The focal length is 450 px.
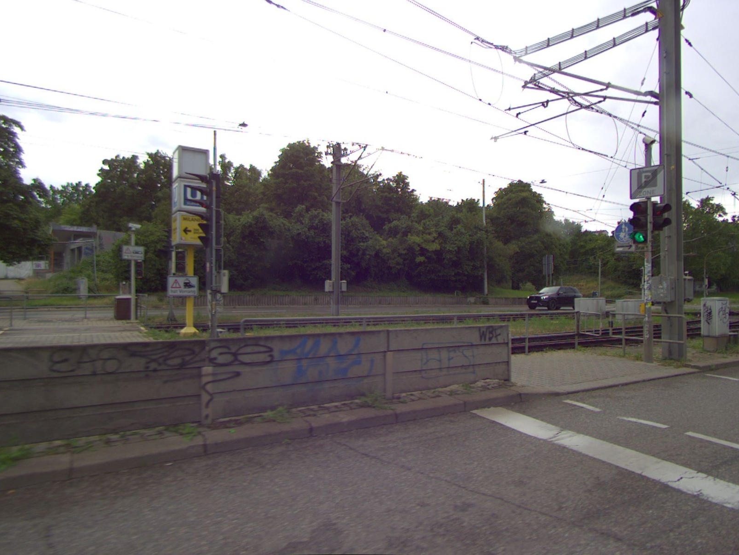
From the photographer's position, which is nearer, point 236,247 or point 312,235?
point 236,247

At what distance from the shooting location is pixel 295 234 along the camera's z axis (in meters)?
31.1

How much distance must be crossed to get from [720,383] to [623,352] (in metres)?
2.50

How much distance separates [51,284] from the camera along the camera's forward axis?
31008mm

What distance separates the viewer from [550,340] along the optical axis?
12104 mm

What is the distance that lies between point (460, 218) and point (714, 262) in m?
52.6

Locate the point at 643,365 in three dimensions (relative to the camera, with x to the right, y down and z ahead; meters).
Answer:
(4.94, 1.52, 8.42)

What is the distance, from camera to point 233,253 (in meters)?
28.2

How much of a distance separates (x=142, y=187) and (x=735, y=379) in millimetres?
54783

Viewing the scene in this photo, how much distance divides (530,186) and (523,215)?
1010 cm

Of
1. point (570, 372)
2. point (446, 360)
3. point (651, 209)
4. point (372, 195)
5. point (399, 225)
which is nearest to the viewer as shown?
point (446, 360)

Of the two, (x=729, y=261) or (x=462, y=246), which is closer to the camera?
(x=462, y=246)

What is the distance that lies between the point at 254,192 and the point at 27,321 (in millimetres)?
38592

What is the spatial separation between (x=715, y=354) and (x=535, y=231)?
46562mm

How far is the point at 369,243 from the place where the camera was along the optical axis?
1306 inches

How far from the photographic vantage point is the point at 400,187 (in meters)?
50.3

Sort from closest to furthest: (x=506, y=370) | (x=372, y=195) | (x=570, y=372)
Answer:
(x=506, y=370)
(x=570, y=372)
(x=372, y=195)

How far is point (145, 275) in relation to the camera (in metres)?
26.6

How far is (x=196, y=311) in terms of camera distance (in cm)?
1792

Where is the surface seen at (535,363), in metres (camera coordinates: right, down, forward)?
(2.94, 1.46, 8.22)

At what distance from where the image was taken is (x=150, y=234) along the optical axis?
2637cm

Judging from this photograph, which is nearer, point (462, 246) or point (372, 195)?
point (462, 246)

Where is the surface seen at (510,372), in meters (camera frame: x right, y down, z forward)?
(2.24, 1.45, 7.37)
